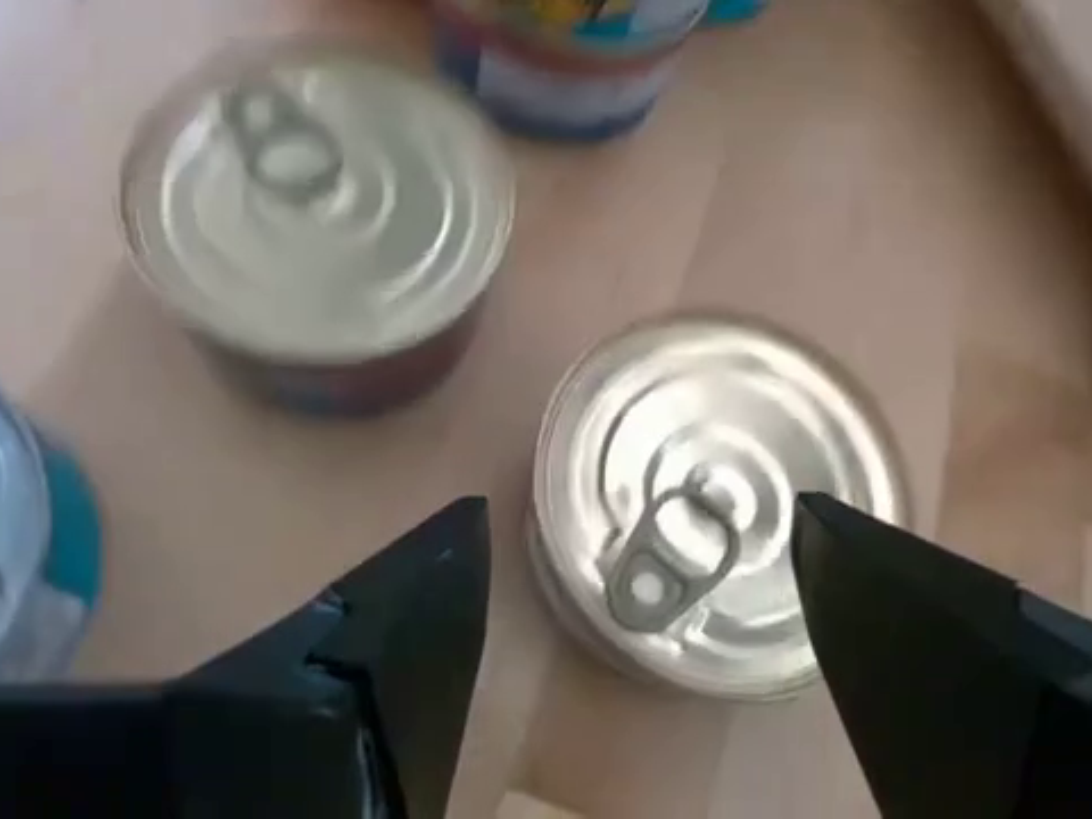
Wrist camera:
Is less or more of the silvery lid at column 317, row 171 found on the photo's left half than on its right half?
[A] less
[B] more
Answer: B
Sorting the image centre and the silvery lid by x ascending, which comes first, the centre or the object?
[A] the object
[B] the centre
Answer: A
